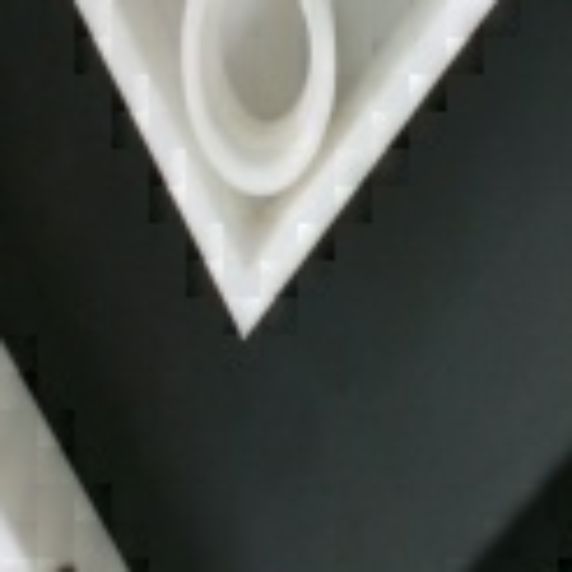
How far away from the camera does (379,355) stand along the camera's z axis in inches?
7.82

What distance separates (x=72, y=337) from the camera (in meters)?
0.200

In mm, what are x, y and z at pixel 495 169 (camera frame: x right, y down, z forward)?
(55, -17, 188)

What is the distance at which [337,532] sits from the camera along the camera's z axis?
0.208 metres

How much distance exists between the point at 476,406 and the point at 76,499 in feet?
0.355

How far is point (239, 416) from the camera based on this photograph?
0.203 metres

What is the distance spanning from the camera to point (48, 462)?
0.196 meters

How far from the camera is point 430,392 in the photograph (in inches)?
7.88

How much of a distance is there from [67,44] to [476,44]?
0.103m

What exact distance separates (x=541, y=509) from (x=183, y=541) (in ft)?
0.332

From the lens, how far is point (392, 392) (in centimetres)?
20.0

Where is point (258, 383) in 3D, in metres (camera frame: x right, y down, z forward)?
(-0.008, 0.015, 0.201)

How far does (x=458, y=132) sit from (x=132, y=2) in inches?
3.25

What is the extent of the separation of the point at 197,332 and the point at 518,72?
9.3cm

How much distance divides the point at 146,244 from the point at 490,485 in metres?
0.102

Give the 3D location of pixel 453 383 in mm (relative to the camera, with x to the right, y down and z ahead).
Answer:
(46, 15, 199)

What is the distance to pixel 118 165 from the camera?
0.192 metres

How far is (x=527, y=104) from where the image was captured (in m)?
0.185
